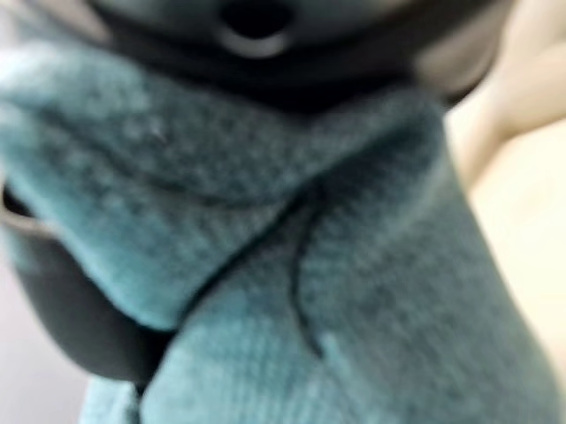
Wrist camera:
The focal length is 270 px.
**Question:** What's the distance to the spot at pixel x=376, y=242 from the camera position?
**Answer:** The depth is 0.063 m.

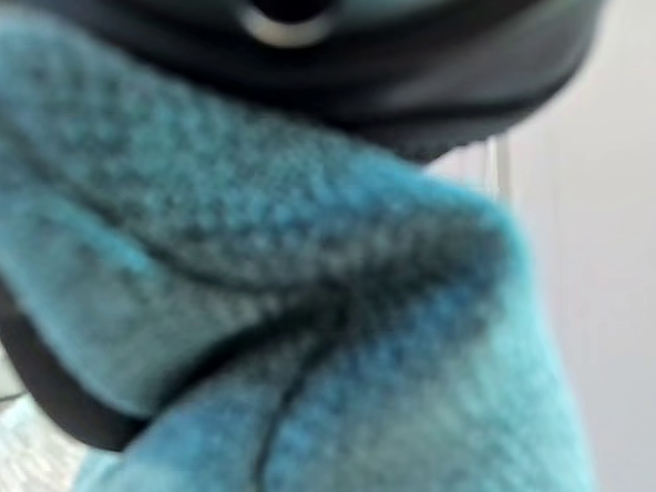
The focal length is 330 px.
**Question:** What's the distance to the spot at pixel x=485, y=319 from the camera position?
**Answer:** The depth is 0.061 m.

